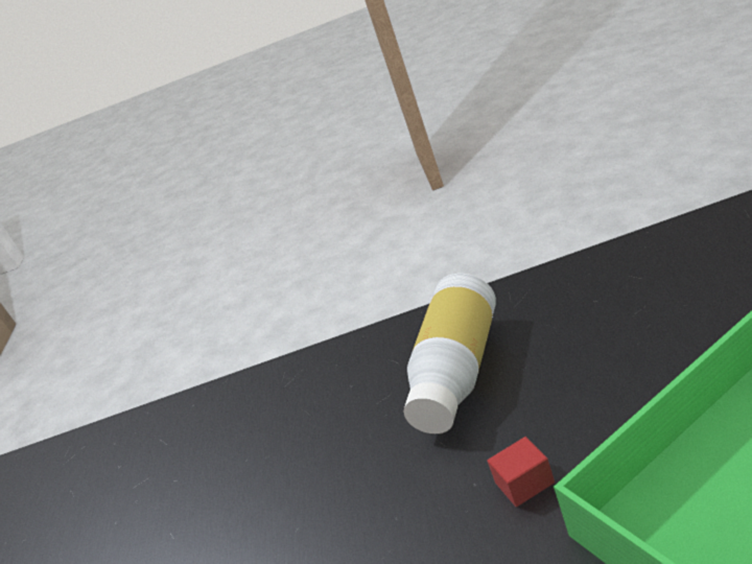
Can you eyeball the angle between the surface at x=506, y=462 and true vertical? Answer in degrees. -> 90 deg
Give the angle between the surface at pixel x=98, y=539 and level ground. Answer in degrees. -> 0 deg
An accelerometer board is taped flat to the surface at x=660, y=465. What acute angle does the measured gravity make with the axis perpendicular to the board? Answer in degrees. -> 0 deg
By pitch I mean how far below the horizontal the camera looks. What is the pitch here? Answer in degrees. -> 31 deg
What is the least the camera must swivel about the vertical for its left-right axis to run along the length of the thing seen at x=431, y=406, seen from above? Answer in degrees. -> 73 deg
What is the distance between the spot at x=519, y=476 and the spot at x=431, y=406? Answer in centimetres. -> 7.1 centimeters
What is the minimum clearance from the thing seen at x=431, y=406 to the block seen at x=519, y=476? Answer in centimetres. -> 4.1 centimeters
